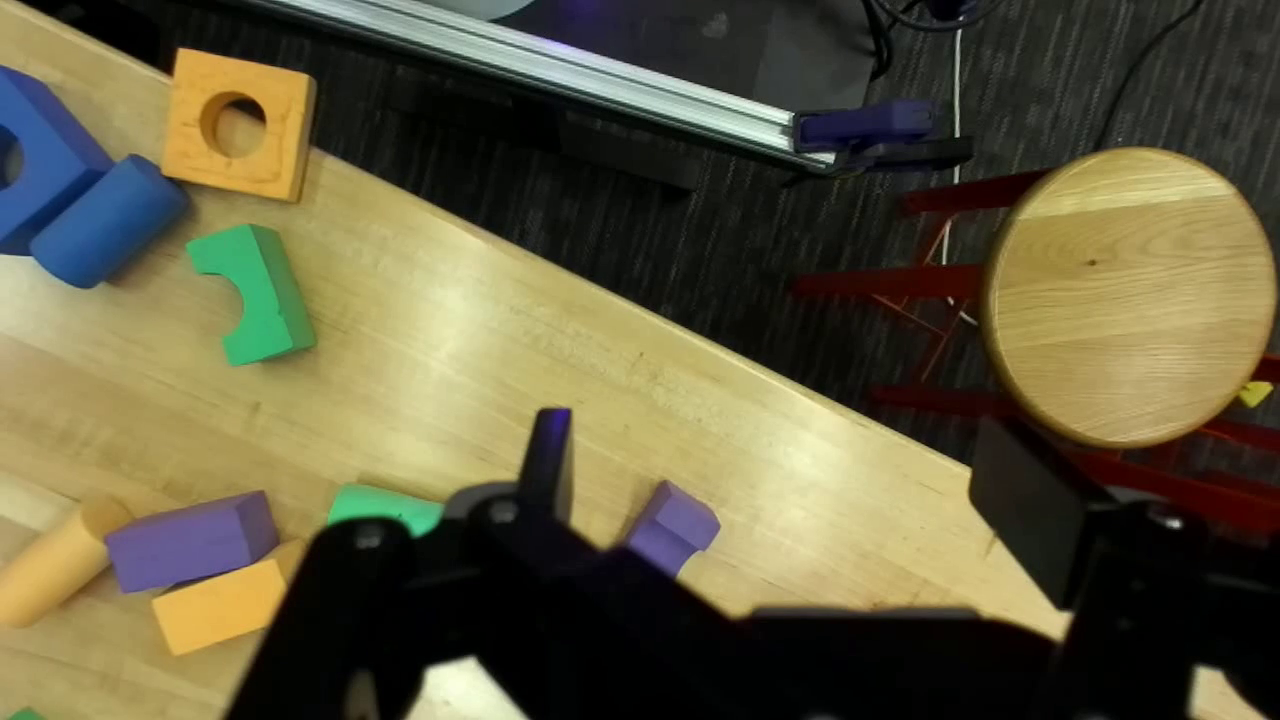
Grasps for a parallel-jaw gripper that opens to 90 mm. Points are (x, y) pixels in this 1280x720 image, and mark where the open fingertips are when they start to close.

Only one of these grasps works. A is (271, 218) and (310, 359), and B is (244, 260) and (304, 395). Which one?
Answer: A

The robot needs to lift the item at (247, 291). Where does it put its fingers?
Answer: [[252, 221], [270, 369]]

